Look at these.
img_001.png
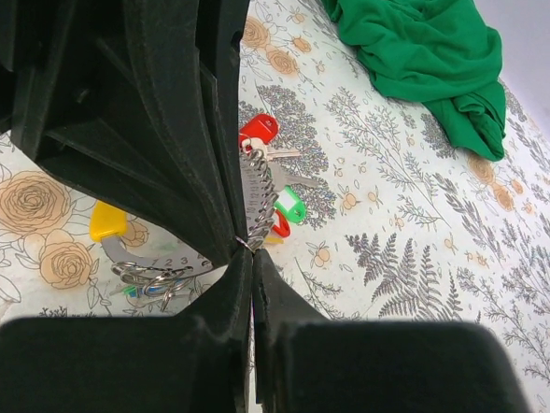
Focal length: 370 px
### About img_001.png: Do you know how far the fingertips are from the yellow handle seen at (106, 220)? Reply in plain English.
The yellow handle seen at (106, 220) sits 8.3 cm from the gripper's fingertips.

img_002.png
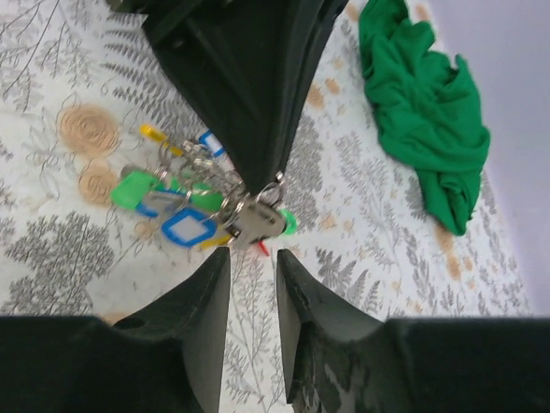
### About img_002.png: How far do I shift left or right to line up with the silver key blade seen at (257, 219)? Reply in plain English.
Measured sideways from the fingers, the position of the silver key blade seen at (257, 219) is 0.2 cm right.

